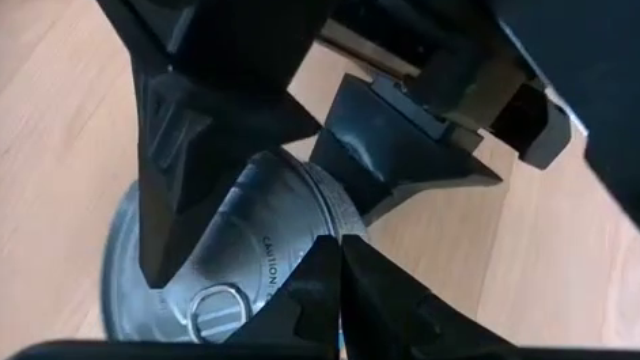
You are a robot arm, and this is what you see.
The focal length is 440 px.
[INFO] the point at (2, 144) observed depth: 7.3 inches
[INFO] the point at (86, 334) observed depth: 6.3 inches
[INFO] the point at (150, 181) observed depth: 4.1 inches
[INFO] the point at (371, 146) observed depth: 5.8 inches
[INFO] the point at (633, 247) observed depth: 7.8 inches
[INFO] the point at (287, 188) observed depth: 4.6 inches
